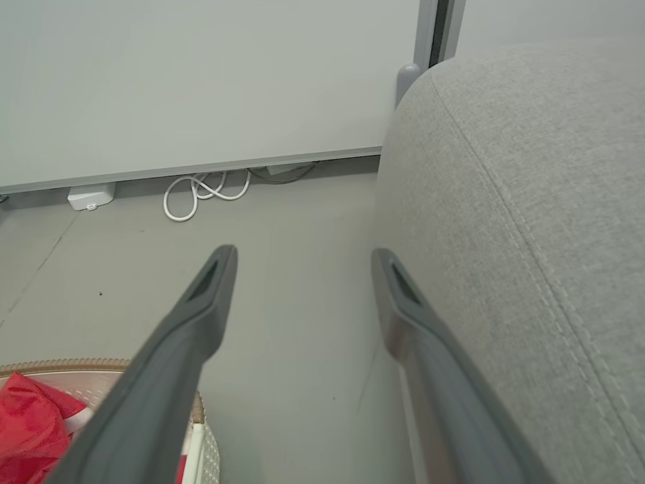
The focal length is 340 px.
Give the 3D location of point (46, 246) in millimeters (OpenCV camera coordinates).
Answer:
(-590, 10, 685)

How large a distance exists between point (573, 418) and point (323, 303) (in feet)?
1.438

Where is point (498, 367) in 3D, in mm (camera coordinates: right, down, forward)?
(85, 61, 166)

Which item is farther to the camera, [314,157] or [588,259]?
[314,157]

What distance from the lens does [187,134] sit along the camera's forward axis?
670mm

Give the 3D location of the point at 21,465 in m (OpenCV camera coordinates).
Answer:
(-0.290, 0.216, 0.299)

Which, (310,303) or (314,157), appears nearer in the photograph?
(310,303)

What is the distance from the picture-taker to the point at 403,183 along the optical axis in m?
0.321

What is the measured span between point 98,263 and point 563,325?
0.735m

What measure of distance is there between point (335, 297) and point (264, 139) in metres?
0.358

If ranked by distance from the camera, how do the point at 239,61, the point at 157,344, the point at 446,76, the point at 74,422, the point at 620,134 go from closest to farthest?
the point at 157,344
the point at 620,134
the point at 446,76
the point at 74,422
the point at 239,61

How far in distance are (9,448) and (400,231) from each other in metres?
0.430

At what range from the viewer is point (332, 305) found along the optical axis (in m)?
0.553

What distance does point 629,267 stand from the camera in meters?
0.147

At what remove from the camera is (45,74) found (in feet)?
1.840

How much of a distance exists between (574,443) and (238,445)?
39.6cm

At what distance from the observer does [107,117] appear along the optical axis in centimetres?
63.0

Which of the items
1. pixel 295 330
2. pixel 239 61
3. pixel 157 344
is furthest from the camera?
pixel 239 61

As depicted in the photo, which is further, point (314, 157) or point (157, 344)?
point (314, 157)

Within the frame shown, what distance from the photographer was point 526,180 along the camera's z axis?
201 millimetres

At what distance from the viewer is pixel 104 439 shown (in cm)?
5.3

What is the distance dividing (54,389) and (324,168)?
65.2cm

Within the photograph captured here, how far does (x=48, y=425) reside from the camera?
0.324m
